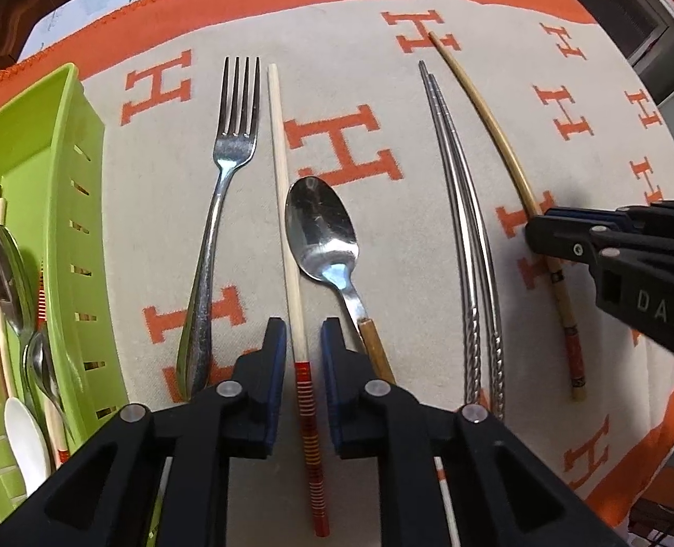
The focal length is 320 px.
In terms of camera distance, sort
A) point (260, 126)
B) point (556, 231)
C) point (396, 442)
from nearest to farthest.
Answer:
point (396, 442), point (556, 231), point (260, 126)

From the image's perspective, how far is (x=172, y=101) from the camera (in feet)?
0.463

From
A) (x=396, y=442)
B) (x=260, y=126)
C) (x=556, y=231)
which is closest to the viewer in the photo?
(x=396, y=442)

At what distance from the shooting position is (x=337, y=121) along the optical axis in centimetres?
14.6

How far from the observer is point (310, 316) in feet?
0.432

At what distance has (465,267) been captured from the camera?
0.139 metres

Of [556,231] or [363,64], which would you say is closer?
[556,231]

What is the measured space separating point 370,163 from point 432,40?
4.38 inches

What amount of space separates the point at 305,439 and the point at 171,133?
0.162 m

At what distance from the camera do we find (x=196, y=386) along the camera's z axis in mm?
122

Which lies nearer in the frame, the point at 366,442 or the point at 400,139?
the point at 366,442

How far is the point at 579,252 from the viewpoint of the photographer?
0.356 feet

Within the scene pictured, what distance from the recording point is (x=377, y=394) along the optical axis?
0.080m

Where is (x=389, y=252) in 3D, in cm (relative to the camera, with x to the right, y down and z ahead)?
(2.3, -0.9, 13.8)

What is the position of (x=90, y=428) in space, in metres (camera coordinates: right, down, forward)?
(-0.088, 0.061, 0.082)

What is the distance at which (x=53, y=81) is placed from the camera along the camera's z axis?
9.3cm

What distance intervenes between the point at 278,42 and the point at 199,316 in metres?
0.160

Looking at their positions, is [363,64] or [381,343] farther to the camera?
[363,64]

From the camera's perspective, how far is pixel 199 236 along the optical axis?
0.133m

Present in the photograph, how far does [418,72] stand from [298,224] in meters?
0.117

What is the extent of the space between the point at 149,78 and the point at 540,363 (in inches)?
10.73

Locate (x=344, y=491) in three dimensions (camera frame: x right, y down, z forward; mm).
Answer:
(6, 100, 121)

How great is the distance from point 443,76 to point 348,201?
0.340ft
